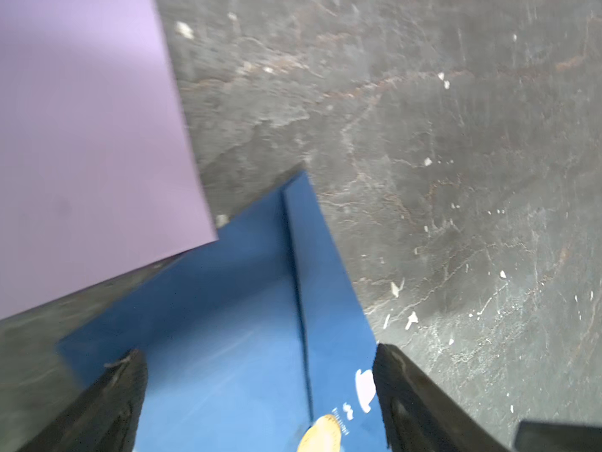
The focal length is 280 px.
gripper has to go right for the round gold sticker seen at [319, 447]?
Yes
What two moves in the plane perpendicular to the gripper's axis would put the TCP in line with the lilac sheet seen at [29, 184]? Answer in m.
Left 0.069 m, up 0.055 m
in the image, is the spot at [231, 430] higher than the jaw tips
No
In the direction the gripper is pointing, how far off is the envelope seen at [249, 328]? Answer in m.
0.023 m
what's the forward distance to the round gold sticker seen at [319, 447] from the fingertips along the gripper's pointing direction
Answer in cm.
1.1 cm
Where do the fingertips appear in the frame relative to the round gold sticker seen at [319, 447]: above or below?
Above
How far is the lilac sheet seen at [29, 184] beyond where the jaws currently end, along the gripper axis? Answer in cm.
1.6 cm
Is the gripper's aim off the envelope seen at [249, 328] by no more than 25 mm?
Yes
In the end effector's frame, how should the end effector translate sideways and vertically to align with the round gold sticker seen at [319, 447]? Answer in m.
Right 0.028 m, down 0.071 m
